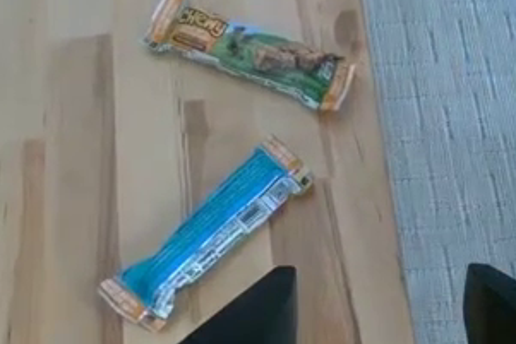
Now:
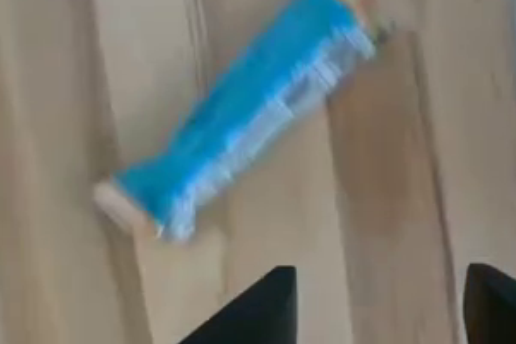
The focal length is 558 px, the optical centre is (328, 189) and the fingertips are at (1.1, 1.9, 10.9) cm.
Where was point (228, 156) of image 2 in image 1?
[202, 254]
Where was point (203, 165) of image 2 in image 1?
[184, 258]
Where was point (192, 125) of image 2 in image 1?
[178, 234]
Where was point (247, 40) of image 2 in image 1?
[218, 183]
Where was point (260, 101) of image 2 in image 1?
[225, 217]
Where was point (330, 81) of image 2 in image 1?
[271, 207]
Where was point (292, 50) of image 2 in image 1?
[247, 187]
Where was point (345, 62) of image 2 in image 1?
[281, 196]
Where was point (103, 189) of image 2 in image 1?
[106, 283]
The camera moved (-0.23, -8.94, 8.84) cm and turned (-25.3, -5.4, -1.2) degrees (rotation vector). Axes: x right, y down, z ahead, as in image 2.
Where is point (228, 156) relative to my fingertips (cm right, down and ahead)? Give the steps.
Match in image 1: (202, 254)
Lens distortion: small
Without the rotation = (202, 254) rotated by (25.3, 5.4, 1.2) degrees = (254, -1)
Shift in y = -1 - 156 = -157 px
Pixels from centre = -1 - 189 = -190 px
Depth = (focal length · move down - pixels from centre · move ahead) / shift = (558 · (-8.94) - (-190) · 8.84) / (-157) = (-4988.52 - (-1679.6)) / (-157) = -3308.92 / (-157) = 21.1 cm
Right of the camera = (x - centre x) · depth / focal length = (228 - 328) · 21.1 / 558 = -3.8 cm
Down from the camera = (y - centre y) · depth / focal length = (156 - 189) · 21.1 / 558 = -1.2 cm
Offset = (right, down, depth) - fingertips = (-3.8, -1.2, 21.1) - (1.1, 1.9, 10.9) = (-4.9, -3.1, 10.2) cm
Would closing now pinch that exact spot? no
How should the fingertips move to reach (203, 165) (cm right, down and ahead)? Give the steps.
Match in image 1: (184, 258)
Lens distortion: small
Without the rotation = (184, 258) rotated by (25.3, 5.4, 1.2) degrees = (236, 3)
Shift in y = 3 - 165 = -162 px
Pixels from centre = 3 - 189 = -186 px
Depth = (focal length · move down - pixels from centre · move ahead) / shift = (558 · (-8.94) - (-186) · 8.84) / (-162) = (-4988.52 - (-1644.24)) / (-162) = -3344.28 / (-162) = 20.6 cm
Right of the camera = (x - centre x) · depth / focal length = (203 - 328) · 20.6 / 558 = -4.6 cm
Down from the camera = (y - centre y) · depth / focal length = (165 - 189) · 20.6 / 558 = -0.9 cm
Offset = (right, down, depth) - fingertips = (-4.6, -0.9, 20.6) - (1.1, 1.9, 10.9) = (-5.7, -2.8, 9.7) cm
Would closing now pinch that exact spot? no
